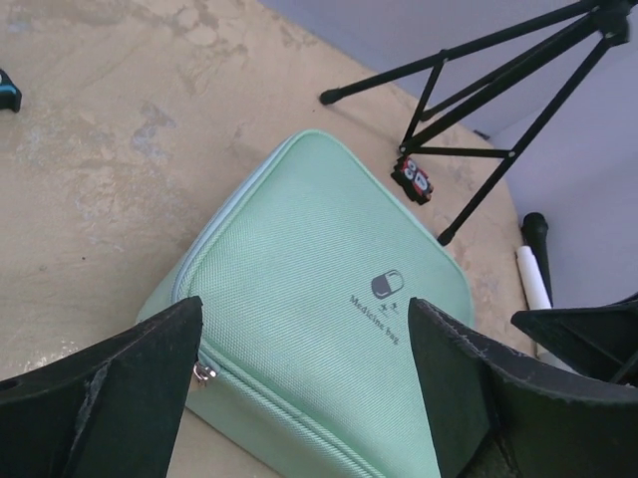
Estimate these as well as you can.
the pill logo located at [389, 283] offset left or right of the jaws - right 5.9 centimeters
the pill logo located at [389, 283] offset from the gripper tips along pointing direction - 9.8 centimeters
